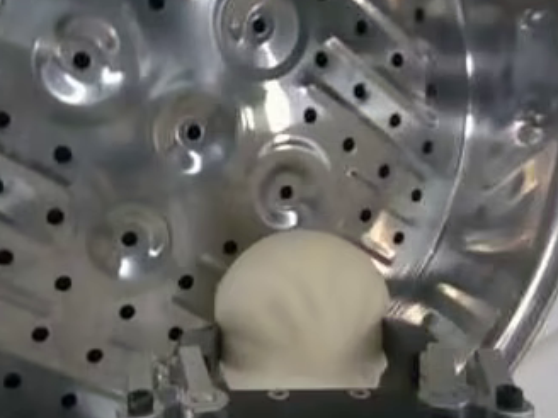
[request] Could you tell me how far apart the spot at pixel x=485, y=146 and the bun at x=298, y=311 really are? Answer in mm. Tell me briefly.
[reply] Looks like 125 mm.
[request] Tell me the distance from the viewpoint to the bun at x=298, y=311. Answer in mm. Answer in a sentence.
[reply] Its depth is about 229 mm.
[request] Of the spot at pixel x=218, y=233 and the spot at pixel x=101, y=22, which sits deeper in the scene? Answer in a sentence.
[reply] The farther one is the spot at pixel x=218, y=233.
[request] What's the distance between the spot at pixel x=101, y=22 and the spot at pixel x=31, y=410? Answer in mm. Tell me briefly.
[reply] Close to 157 mm.
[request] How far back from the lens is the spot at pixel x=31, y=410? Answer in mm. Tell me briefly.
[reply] 228 mm, roughly.
